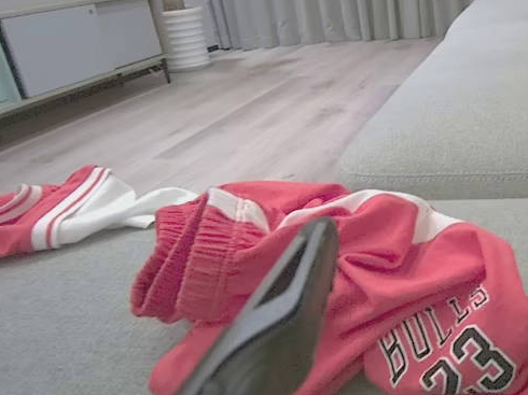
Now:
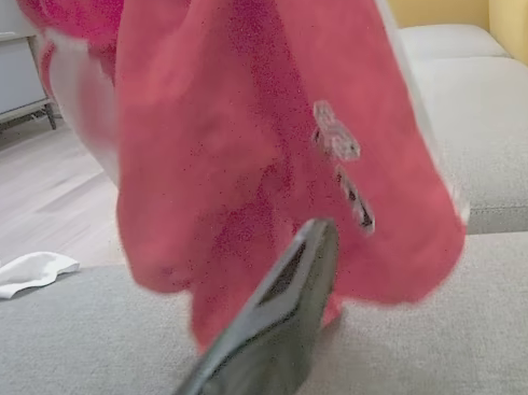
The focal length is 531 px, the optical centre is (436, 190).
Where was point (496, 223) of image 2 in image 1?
out of view
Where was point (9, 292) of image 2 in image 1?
[144, 222]
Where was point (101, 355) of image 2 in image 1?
hidden
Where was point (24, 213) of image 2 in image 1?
[143, 159]
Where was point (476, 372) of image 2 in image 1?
out of view
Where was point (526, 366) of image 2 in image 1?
out of view
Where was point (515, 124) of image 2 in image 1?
out of view
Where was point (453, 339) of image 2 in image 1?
out of view
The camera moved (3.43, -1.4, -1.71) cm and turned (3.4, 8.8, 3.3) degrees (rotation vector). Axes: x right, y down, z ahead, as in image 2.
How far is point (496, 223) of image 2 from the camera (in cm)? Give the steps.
In image 1: out of view, so can't triangulate
Depth by eye ~ 62.0 cm
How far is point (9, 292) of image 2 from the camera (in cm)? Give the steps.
In image 1: (144, 222)
Lens distortion: too large to triangulate
Depth by eye ~ 42.5 cm
